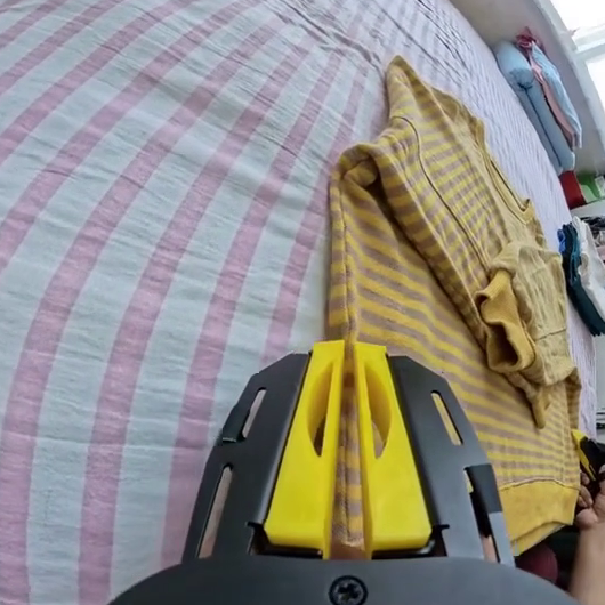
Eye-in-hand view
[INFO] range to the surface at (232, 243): 7.0 inches
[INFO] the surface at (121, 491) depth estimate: 4.2 inches
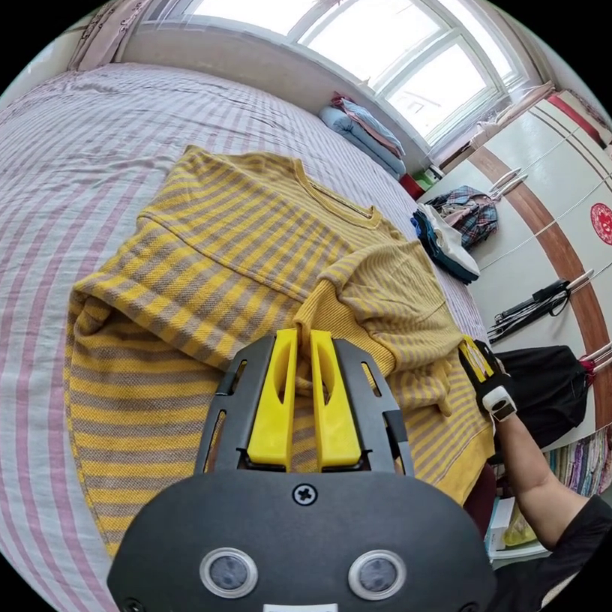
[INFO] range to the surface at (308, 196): 13.8 inches
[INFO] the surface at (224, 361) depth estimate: 5.1 inches
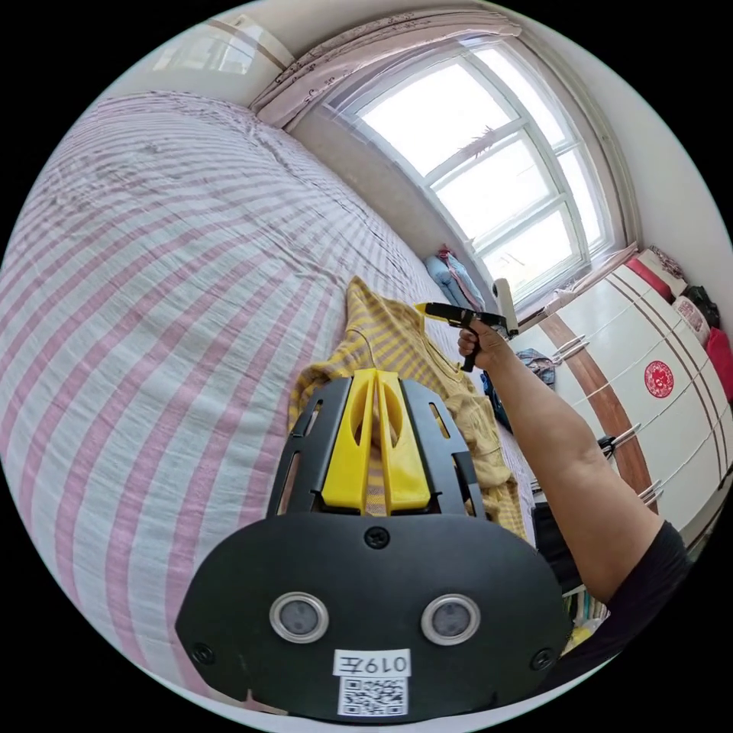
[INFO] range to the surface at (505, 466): 20.7 inches
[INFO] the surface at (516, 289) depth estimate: 85.3 inches
